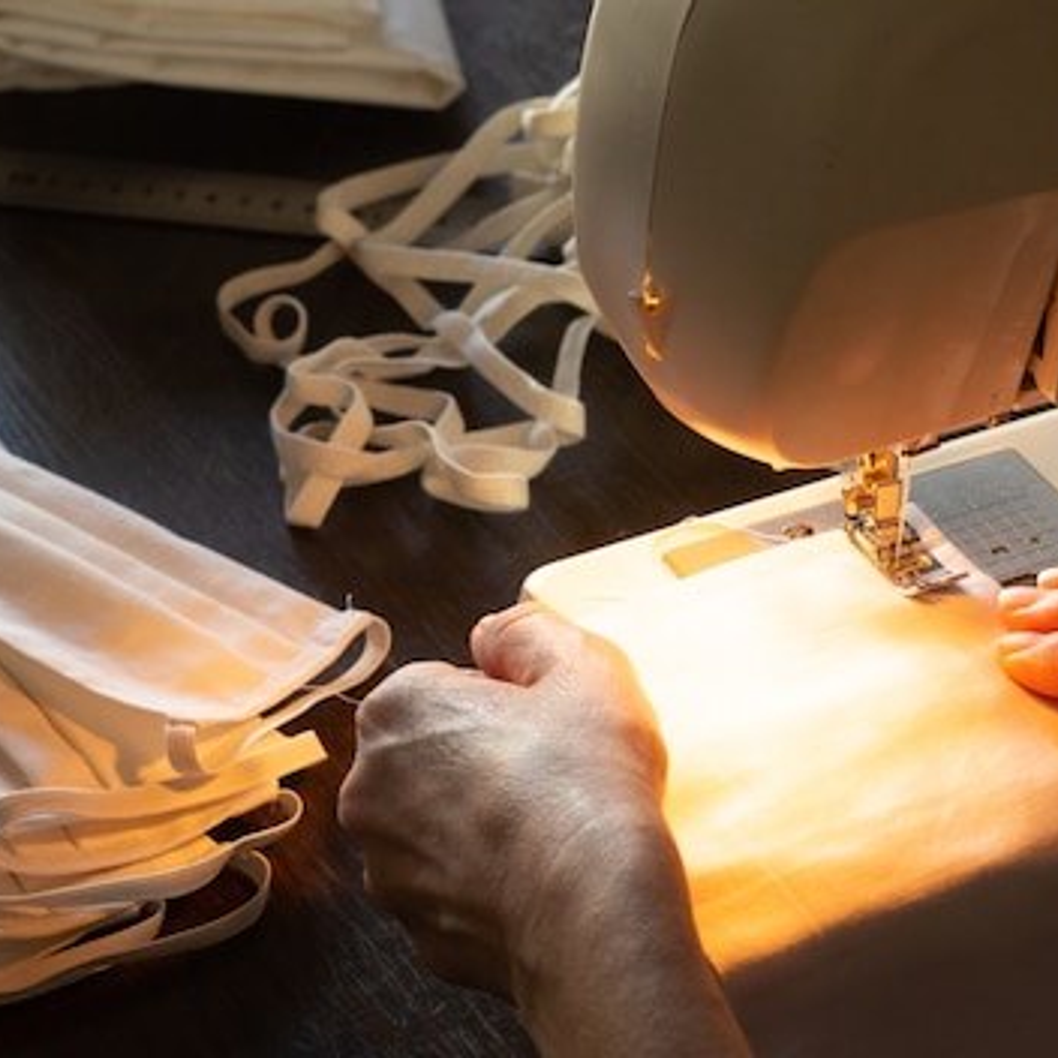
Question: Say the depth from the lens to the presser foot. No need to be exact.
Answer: 0.79 meters

